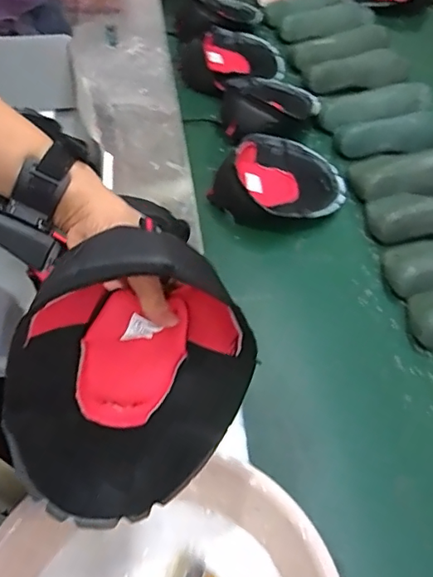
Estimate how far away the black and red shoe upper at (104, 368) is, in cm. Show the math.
Edges: (128, 226), (128, 521)
True span ~ 22.9 cm
Span in pixels = 521 - 226 = 295 px
Focal length ~ 520 px
Depth = focal length * true span / span in pixels = 520 * 22.9 / 295 = 40.4 cm
